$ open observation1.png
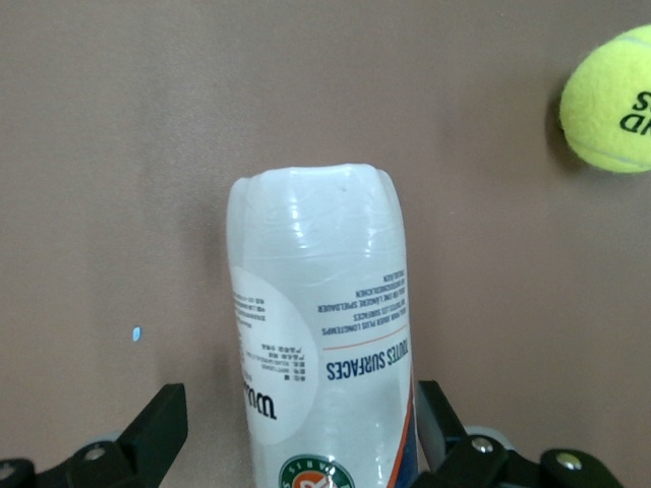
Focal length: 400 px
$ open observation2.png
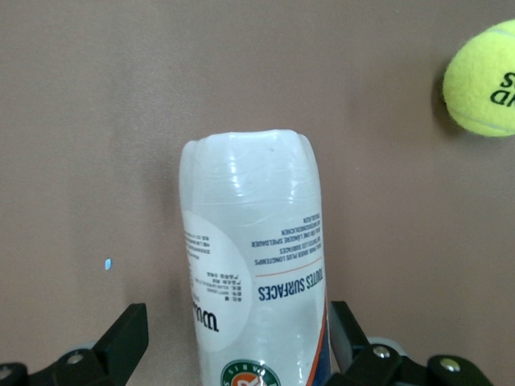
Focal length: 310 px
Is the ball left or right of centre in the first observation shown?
Right

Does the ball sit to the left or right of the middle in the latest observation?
Right

